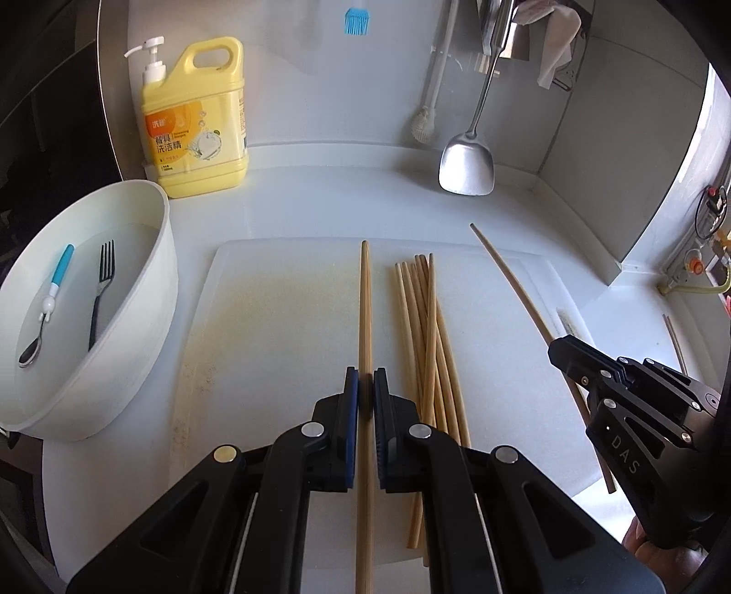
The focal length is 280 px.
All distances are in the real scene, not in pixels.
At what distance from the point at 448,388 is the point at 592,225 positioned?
42.1 cm

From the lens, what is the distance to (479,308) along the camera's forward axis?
23.8 cm

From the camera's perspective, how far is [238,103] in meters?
0.249

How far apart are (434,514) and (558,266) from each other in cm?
39.0

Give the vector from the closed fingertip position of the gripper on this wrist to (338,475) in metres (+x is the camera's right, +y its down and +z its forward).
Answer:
(-0.007, 0.009, -0.069)

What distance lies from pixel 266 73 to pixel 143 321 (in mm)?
358

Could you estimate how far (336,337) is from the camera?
0.665ft

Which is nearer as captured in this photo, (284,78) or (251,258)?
(251,258)

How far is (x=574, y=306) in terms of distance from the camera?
0.265 meters

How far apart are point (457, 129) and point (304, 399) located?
447 mm

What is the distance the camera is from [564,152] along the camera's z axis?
378 millimetres

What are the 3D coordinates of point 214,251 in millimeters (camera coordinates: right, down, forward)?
(-158, -57, 257)

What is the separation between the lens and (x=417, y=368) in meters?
0.191

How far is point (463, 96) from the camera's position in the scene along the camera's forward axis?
330mm

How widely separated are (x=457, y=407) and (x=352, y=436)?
0.402 ft

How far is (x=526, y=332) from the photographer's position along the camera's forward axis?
0.229m

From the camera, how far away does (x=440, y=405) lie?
173mm

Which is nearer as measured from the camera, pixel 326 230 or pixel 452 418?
pixel 452 418

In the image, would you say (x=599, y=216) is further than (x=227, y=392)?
Yes

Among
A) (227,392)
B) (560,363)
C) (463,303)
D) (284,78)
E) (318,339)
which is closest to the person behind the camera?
(560,363)

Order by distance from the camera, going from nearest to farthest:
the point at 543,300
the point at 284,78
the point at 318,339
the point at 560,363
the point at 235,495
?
the point at 235,495 → the point at 560,363 → the point at 318,339 → the point at 543,300 → the point at 284,78

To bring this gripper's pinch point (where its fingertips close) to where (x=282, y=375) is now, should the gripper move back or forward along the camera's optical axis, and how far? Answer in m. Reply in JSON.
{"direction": "forward", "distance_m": 0.049}

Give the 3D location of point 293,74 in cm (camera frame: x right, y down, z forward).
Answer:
(-10.1, -32.2, 28.2)

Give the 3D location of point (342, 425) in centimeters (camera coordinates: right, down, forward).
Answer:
(-0.7, 3.7, 8.0)

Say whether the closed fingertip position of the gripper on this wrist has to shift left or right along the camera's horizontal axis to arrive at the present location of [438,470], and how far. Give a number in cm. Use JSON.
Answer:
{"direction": "right", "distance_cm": 1.8}

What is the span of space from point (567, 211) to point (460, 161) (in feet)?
0.795

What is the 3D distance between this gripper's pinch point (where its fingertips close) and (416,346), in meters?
0.079
